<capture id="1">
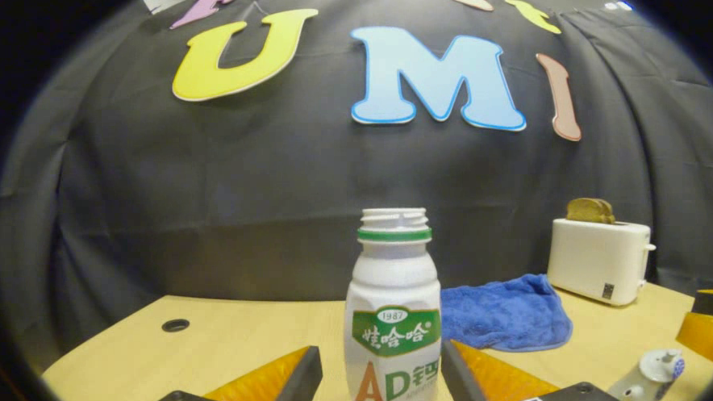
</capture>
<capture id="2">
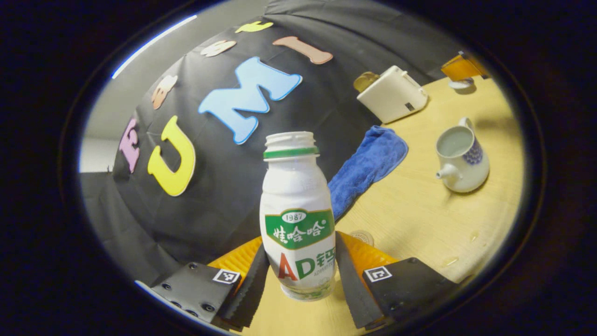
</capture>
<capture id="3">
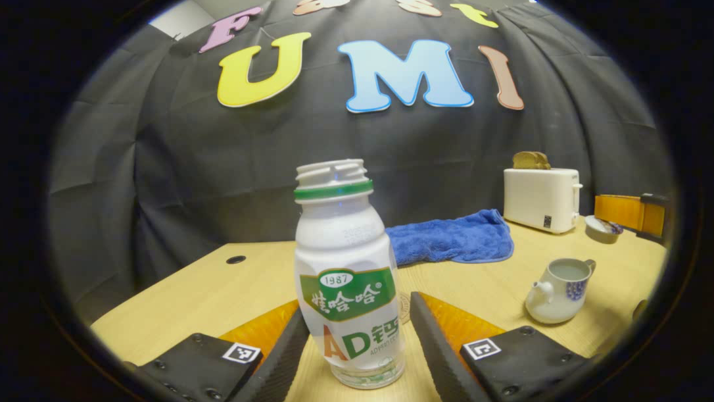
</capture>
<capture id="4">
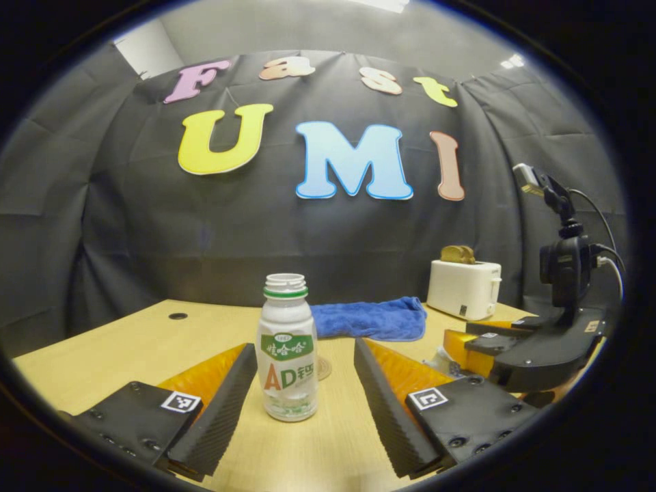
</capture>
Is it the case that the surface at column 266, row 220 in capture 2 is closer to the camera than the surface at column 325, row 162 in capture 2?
yes
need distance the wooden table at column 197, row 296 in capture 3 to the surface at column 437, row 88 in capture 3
approx. 757 mm
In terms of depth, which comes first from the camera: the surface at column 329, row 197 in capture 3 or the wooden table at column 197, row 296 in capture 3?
the surface at column 329, row 197 in capture 3
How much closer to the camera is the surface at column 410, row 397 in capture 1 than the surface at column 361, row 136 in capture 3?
387 mm
